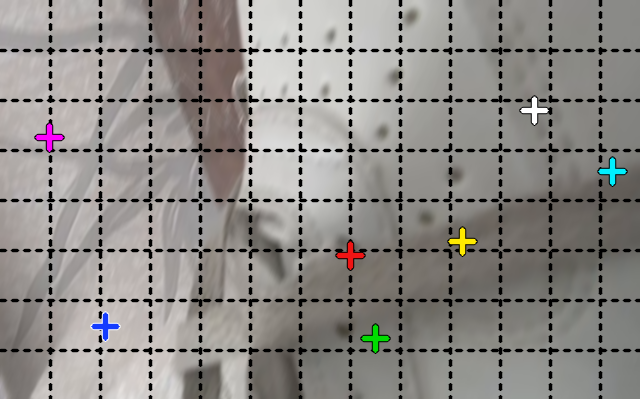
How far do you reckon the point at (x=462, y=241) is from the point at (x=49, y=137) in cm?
around 67 centimetres
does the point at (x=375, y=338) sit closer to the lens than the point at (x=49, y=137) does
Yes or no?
yes
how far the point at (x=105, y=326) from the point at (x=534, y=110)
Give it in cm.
around 70 centimetres
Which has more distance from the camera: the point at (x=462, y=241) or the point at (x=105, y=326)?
the point at (x=105, y=326)
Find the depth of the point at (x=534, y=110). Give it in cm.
around 7 centimetres
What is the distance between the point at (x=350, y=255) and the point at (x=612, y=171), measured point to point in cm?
around 3 centimetres
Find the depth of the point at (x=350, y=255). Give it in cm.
around 8 centimetres
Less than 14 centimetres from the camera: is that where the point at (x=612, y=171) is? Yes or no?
yes
